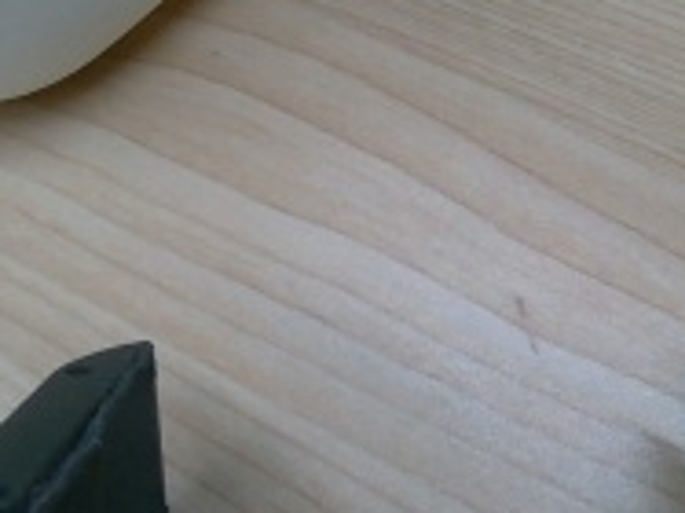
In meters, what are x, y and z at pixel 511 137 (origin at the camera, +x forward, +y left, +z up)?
(0.141, -0.030, 0.021)

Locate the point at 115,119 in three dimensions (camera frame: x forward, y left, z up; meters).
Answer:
(0.147, 0.041, 0.024)

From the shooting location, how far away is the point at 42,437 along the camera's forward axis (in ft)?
0.225

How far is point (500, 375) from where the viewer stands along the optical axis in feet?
0.378

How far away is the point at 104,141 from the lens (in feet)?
0.474

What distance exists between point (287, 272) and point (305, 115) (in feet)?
0.111

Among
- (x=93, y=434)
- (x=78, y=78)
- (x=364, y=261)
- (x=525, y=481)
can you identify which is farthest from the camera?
(x=78, y=78)

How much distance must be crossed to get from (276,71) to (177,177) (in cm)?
3.0

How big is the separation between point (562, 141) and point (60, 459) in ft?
0.338

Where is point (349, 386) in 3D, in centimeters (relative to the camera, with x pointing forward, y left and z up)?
(11.5, -0.1, -1.9)

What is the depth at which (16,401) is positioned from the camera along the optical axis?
11.6 cm

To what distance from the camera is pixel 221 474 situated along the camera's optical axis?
108mm

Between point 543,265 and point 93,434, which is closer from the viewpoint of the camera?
point 93,434

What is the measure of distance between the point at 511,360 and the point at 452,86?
0.057 m

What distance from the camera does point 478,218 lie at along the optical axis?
131 mm

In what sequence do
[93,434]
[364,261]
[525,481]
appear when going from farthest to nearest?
[364,261] → [525,481] → [93,434]

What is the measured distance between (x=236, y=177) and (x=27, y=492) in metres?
0.084

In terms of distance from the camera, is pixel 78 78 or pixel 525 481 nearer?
pixel 525 481

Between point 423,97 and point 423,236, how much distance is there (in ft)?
0.102

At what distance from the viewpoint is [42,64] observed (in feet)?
0.453

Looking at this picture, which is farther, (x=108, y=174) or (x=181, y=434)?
(x=108, y=174)

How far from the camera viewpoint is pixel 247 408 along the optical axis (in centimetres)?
11.4

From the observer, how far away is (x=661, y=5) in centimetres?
15.8
